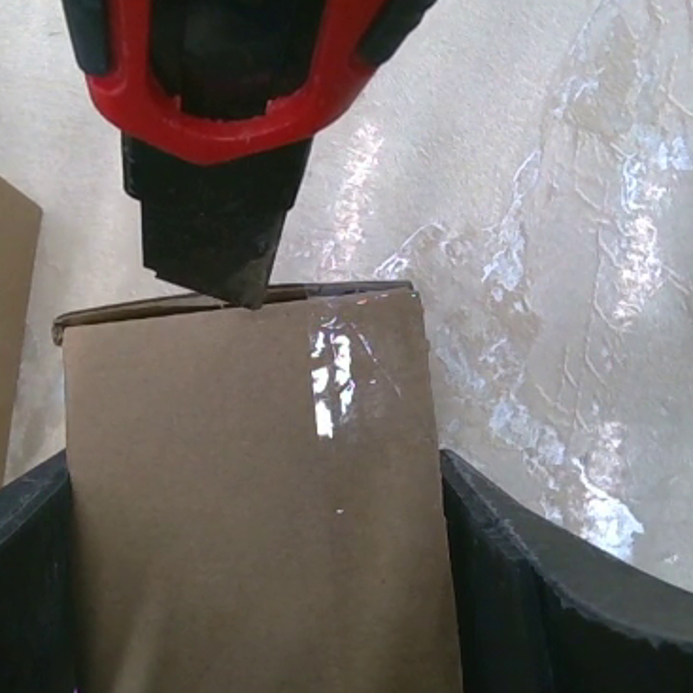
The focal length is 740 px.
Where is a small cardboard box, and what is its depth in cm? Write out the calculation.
Position in the image: (269, 614)
Edge pixels: (78, 558), (444, 535)
Size in the image = √((444 − 78)² + (558 − 535)²) = 367 px
Real size ≈ 5.6 cm
Depth = focal length × real size / size in the image = 740 × 5.6 / 367 = 11.3 cm
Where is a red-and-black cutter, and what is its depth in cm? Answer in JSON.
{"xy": [235, 12], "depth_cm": 6.5}
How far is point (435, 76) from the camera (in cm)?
23.3
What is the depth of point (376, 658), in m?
0.11
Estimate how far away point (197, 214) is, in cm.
9.0
